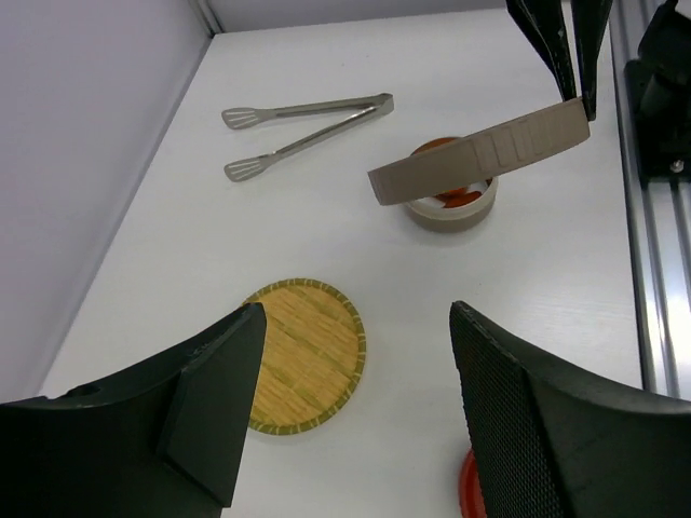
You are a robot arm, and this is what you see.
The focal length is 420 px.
- hand lateral shift for the bare woven plate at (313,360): Left 1.8 inches.
- the red lid left/right of gripper: Right.
- tool tip to the bare woven plate along axis: 5.4 inches.
- the red lid depth estimate: 13.6 inches.
